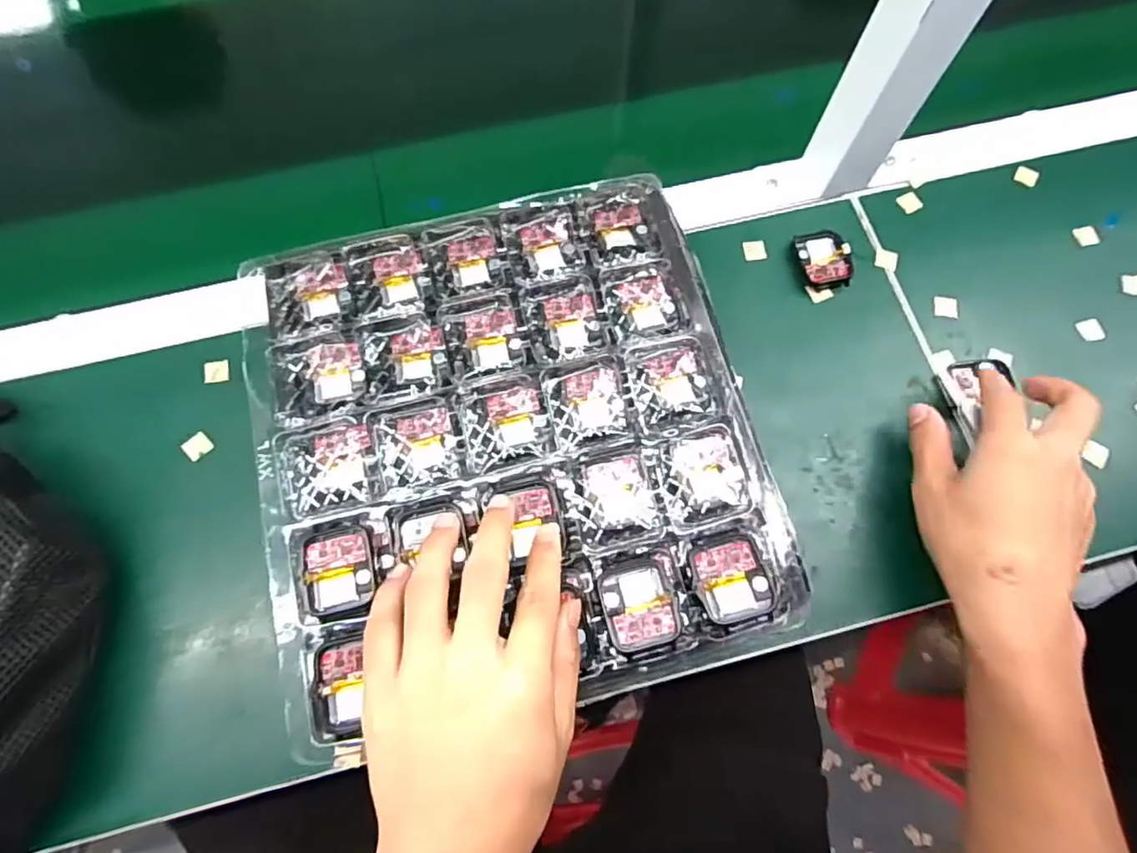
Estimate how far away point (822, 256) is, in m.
0.441
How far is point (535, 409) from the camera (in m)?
0.333
